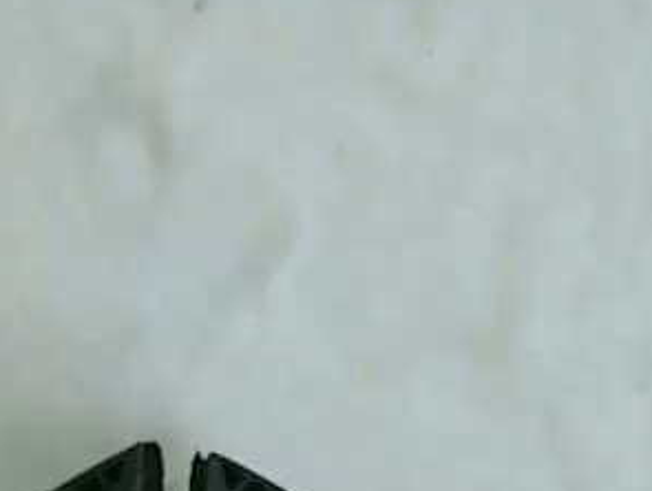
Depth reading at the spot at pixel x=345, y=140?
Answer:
16.0 centimetres
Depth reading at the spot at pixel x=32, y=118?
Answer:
15.0 centimetres
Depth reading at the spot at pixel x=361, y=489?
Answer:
15.2 centimetres
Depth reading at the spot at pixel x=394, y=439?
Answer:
15.4 centimetres
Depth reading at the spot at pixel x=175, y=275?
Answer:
15.0 centimetres
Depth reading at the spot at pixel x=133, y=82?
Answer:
15.4 centimetres
